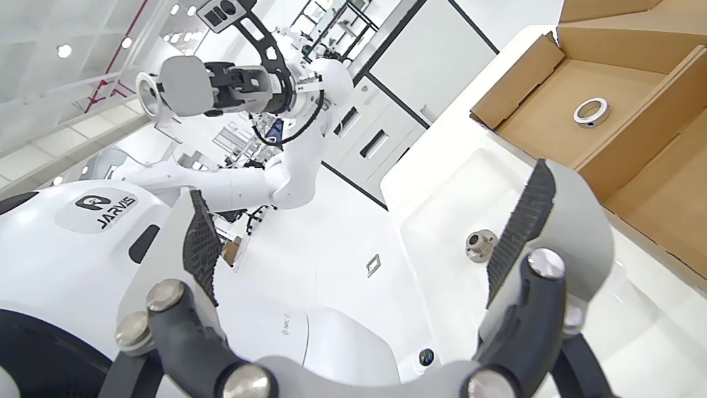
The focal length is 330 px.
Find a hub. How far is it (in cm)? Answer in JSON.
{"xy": [480, 242], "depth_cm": 49.9}
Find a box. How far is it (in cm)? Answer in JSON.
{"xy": [666, 145], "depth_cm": 37.7}
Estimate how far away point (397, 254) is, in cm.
196.3
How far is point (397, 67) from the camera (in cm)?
109.4
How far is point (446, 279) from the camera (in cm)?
54.9
